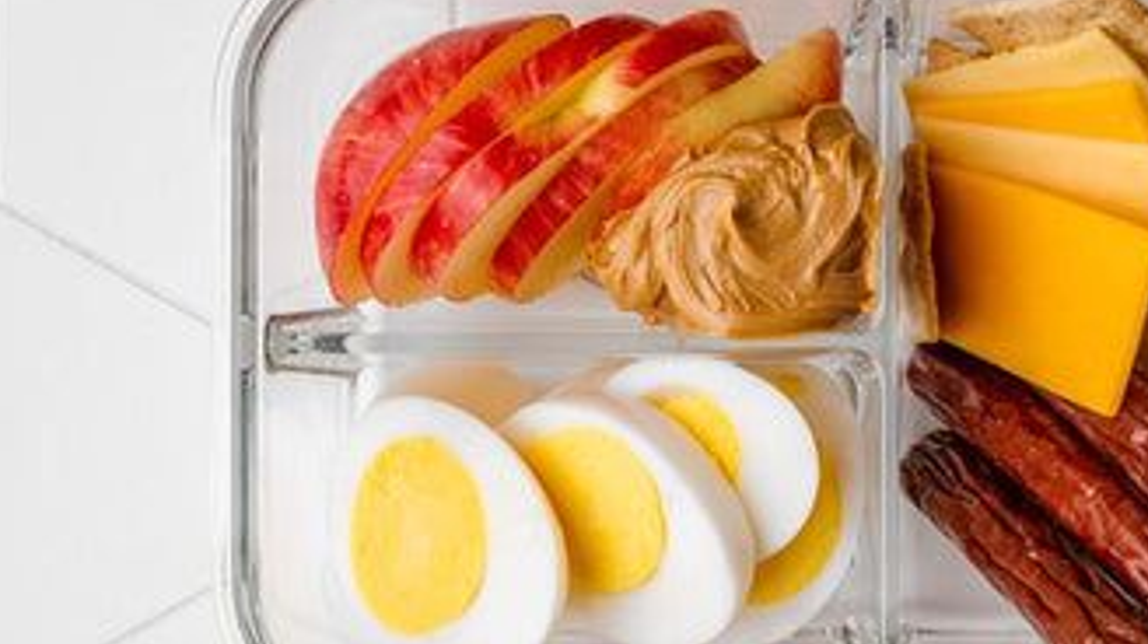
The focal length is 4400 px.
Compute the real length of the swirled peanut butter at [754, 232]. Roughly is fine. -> Around 52 mm, longest side.
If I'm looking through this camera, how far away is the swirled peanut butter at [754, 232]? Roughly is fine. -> Estimated at 786 mm.
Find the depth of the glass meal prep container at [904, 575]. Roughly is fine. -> I'd estimate 830 mm.
